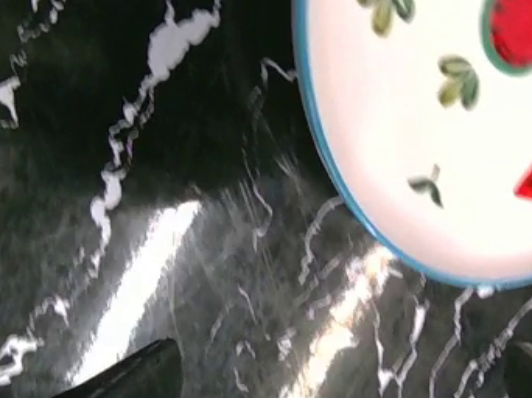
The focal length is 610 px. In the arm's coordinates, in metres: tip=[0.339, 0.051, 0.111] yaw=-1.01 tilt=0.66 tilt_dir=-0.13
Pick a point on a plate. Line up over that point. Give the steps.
Plate: pixel (514, 61)
Where the gripper would land: (236, 243)
Gap right in the image ≈ 0.103 m
Gap up in the image ≈ 0.066 m
Image right, in the arm's axes = (cos(yaw), sin(yaw)) = (cos(-1.01), sin(-1.01)) = (0.532, -0.847)
Image up, in the arm's axes = (-sin(yaw), cos(yaw)) = (0.847, 0.532)
Move = gap right × image right + gap up × image up = 0.103 × (0.532, -0.847) + 0.066 × (0.847, 0.532) = (0.111, -0.052) m
Goal = tip + move = (0.339, 0.051) + (0.111, -0.052) = (0.450, -0.001) m
Distance to move = √(0.111² + (-0.052)²) = 0.123 m
Lined up before the move (within 0.02 m)? 0.123 ≥ 0.02, so no
